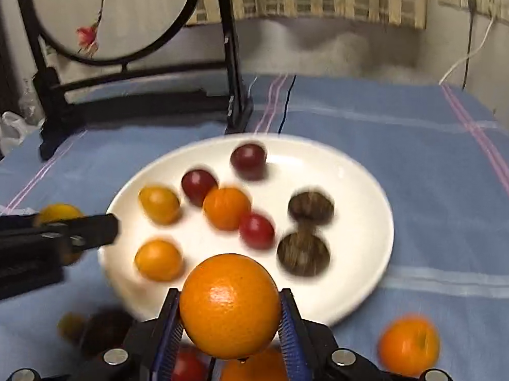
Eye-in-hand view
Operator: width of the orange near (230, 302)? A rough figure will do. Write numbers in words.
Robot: Three centimetres
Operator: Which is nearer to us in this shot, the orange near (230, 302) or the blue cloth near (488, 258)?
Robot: The orange
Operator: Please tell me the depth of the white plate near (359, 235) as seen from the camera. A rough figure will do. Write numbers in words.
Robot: Twenty-six centimetres
